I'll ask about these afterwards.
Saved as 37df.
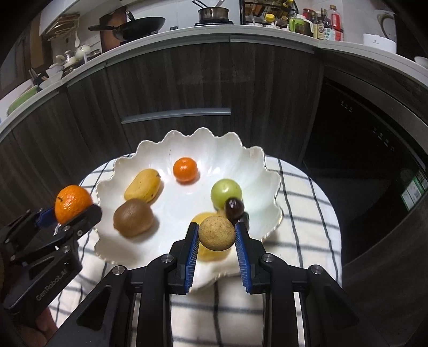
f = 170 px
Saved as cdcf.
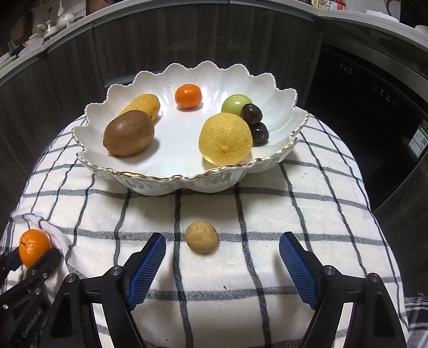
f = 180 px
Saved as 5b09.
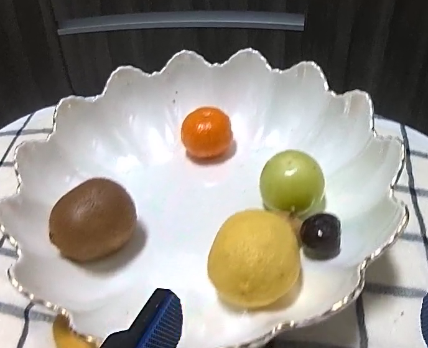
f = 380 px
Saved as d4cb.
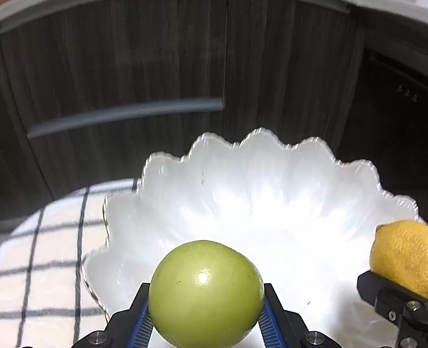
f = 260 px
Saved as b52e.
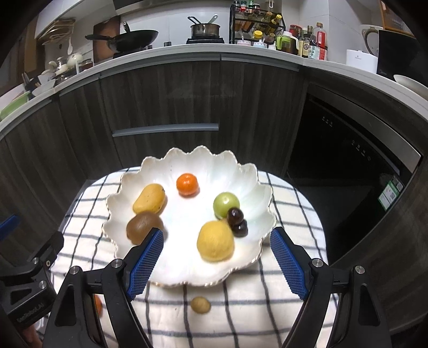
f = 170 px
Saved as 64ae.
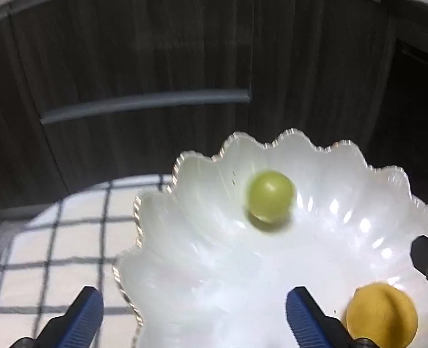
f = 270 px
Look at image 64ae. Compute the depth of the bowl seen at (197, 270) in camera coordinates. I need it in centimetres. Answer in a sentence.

From the look of it, the bowl seen at (197, 270) is 22.2 cm from the camera.

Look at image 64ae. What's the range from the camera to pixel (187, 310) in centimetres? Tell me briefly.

In camera coordinates, pixel (187, 310) has a depth of 18.9 cm.

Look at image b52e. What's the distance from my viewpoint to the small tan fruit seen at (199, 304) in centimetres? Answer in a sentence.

The depth at the small tan fruit seen at (199, 304) is 17.8 cm.

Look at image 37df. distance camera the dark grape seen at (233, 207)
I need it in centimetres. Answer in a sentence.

From the lens, the dark grape seen at (233, 207) is about 20.9 cm away.

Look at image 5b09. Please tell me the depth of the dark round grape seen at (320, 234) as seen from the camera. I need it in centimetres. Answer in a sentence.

From where the picture was taken, the dark round grape seen at (320, 234) is about 24.0 cm away.

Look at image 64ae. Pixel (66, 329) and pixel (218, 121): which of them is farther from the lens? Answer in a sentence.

Of pixel (66, 329) and pixel (218, 121), the one farther from the camera is pixel (218, 121).

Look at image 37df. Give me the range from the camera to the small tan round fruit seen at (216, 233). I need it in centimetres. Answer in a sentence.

Looking through the camera, the small tan round fruit seen at (216, 233) is about 10.7 cm away.

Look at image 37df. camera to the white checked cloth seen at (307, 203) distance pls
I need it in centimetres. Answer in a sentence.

The depth of the white checked cloth seen at (307, 203) is 26.7 cm.

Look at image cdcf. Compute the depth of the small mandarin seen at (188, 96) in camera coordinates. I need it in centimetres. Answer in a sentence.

The camera sees the small mandarin seen at (188, 96) at a depth of 26.1 cm.

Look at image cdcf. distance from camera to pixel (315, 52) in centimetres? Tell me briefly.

The camera sees pixel (315, 52) at a depth of 54.4 cm.

